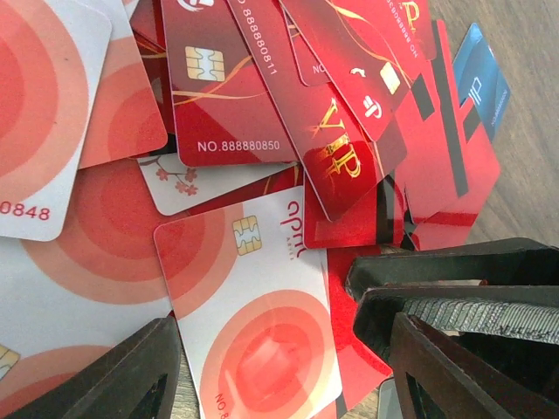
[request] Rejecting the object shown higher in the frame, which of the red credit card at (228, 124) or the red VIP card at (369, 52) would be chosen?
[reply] the red credit card
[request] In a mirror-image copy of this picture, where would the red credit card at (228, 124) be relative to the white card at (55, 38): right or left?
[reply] left
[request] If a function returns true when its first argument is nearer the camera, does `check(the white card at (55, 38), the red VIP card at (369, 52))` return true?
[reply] yes
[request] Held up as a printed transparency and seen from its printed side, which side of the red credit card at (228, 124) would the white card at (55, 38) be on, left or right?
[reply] left
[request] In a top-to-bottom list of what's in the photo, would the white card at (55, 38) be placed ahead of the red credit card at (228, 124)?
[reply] yes
